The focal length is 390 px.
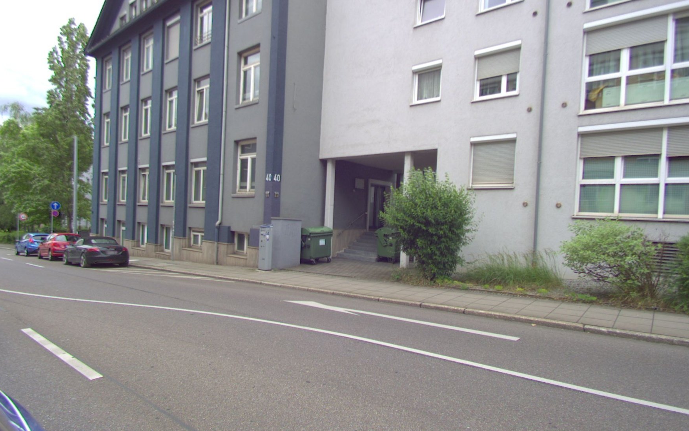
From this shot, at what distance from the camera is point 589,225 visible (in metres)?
9.24

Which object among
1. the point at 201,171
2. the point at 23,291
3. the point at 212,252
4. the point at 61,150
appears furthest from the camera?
the point at 61,150

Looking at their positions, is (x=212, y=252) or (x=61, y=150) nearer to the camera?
(x=212, y=252)

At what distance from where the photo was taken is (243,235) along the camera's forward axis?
16.5 metres

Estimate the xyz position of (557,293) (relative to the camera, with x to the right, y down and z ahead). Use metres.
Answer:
(4.79, 1.71, 8.99)

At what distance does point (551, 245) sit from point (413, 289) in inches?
167

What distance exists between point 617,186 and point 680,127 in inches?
70.9

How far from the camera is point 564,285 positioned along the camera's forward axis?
979cm

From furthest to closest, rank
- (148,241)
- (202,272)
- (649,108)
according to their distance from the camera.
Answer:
1. (148,241)
2. (202,272)
3. (649,108)

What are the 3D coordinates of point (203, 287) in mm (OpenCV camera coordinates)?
(-4111, 2015, 11173)

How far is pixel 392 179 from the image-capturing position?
21.7m

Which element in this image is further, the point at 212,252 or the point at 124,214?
the point at 124,214

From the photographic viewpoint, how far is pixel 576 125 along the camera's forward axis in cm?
1096

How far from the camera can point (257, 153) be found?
18.8m

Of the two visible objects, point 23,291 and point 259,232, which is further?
point 259,232

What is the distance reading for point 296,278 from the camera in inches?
498

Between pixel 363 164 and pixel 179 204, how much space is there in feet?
30.8

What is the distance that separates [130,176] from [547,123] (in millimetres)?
21970

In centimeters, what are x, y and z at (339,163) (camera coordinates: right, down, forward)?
(-23, -234, 1814)

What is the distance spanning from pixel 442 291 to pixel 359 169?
10476 mm

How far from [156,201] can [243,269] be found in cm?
880

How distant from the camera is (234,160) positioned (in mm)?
16853

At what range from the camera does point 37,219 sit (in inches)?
1508
